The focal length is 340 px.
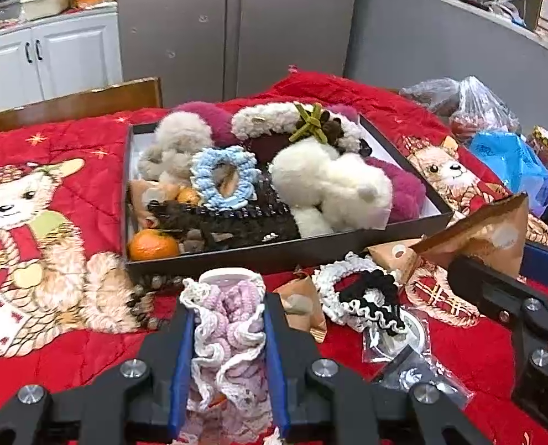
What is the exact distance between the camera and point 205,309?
0.11 metres

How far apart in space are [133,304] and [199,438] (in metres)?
0.16

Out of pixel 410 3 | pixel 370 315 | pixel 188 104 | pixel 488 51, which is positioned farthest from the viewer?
pixel 410 3

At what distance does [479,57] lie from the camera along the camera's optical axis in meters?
0.74

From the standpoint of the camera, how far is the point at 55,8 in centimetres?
115.0

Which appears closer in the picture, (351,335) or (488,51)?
(351,335)

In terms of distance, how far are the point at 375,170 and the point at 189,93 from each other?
1.13m

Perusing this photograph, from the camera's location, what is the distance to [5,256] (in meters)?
0.25

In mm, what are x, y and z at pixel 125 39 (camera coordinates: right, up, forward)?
(-509, 657, 1000)

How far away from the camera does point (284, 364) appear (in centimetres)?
8.1

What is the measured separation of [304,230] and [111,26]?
1.54 m

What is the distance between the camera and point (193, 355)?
0.307 ft

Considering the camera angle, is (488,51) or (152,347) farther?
(488,51)

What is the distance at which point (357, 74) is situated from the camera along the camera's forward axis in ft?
4.33

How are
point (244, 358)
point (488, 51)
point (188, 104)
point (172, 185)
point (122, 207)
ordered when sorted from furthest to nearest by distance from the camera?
point (488, 51) → point (188, 104) → point (172, 185) → point (122, 207) → point (244, 358)

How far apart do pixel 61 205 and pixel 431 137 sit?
0.54 m

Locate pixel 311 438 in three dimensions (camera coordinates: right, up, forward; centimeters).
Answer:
(1.0, -4.8, 6.5)

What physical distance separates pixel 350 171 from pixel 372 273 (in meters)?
0.09

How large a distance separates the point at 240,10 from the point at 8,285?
3.833 feet

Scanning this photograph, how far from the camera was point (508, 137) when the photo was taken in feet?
1.40

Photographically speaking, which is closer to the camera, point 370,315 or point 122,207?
point 370,315

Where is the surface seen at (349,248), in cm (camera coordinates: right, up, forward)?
(6.6, -2.3, 29.2)

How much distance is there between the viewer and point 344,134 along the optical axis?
288 mm
